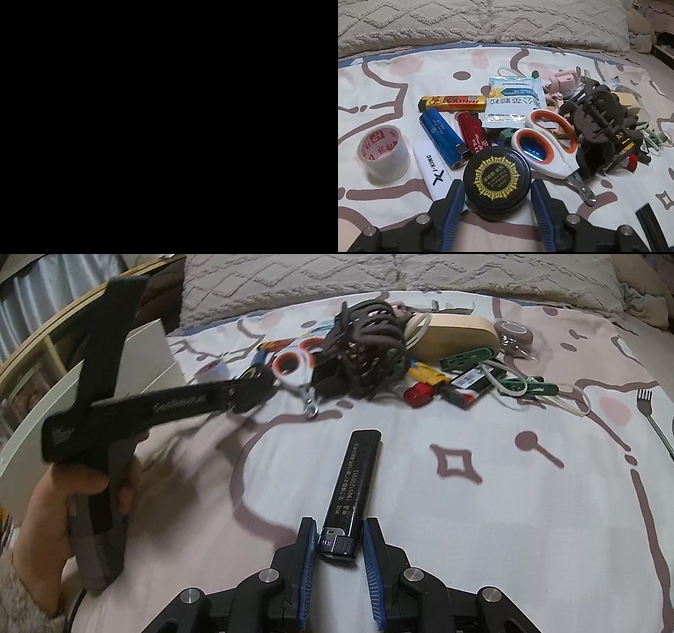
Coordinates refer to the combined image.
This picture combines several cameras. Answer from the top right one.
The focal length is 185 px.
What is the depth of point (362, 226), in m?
0.10
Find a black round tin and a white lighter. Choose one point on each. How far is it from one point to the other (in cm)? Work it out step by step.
Black round tin: pixel (497, 182), depth ≈ 12.1 cm
White lighter: pixel (435, 171), depth ≈ 13.9 cm
Offset across the image ≈ 4.9 cm
Depth offset = 13.9 - 12.1 = 1.8 cm
Total distance = sqrt(offset across the image^2 + depth offset^2) = sqrt(4.9^2 + 1.8^2) = 5.2 cm
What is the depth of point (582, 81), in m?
0.23
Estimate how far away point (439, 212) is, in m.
0.09
